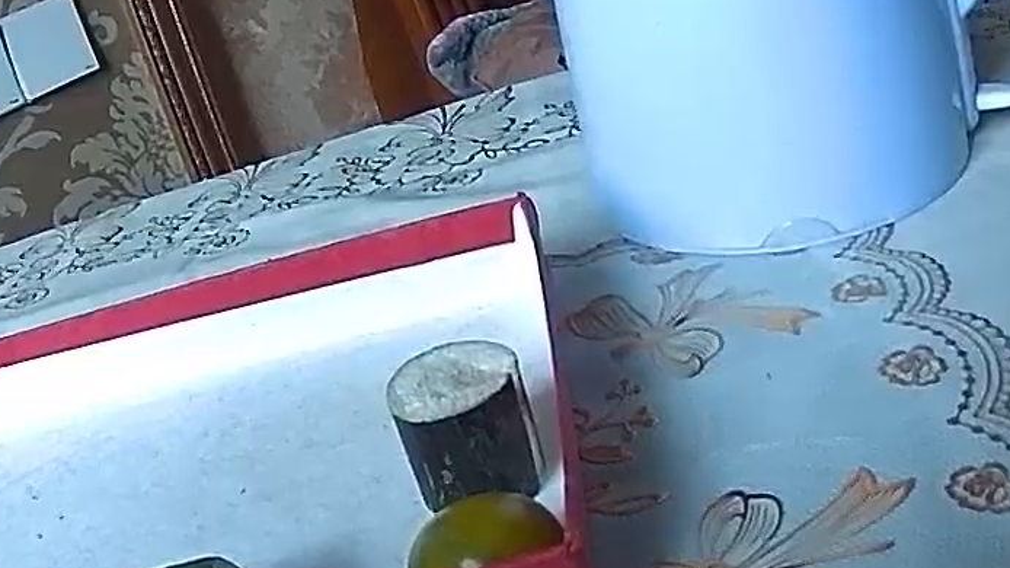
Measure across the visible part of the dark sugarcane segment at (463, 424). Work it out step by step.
True span ≈ 3.1 cm
Endpoints: (401, 439), (529, 410)
Span in pixels = √((529 - 401)² + (439 - 410)²) = 131 px
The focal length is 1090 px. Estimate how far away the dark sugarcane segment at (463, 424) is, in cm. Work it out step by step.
Distance = focal length · true span / span in pixels = 1090 · 3.1 / 131 = 25.8 cm
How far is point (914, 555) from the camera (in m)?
0.21
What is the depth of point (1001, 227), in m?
0.32
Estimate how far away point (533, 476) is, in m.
0.27
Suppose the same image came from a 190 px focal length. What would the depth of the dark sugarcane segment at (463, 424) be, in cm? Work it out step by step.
Distance = focal length · true span / span in pixels = 190 · 3.1 / 131 = 4.5 cm
